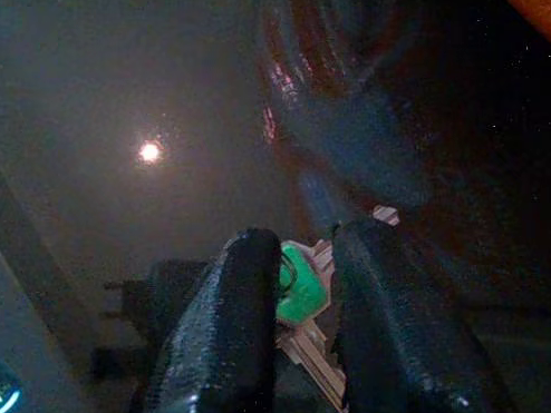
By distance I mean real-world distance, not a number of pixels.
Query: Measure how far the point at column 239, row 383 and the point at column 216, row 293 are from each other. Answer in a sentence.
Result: They're about 1.5 centimeters apart.
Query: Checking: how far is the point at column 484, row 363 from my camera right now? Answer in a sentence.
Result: I'd say 6.2 centimeters.
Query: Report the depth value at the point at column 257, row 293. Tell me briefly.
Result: Roughly 7.4 centimeters.
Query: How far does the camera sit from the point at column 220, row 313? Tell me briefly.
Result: 6.8 centimeters, roughly.
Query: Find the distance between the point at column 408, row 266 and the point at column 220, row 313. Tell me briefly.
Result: Estimated: 3.3 centimeters.
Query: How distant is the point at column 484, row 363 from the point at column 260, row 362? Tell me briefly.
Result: Around 3.1 centimeters, point to point.
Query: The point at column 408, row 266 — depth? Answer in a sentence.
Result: The camera is 7.7 centimeters from the point at column 408, row 266.
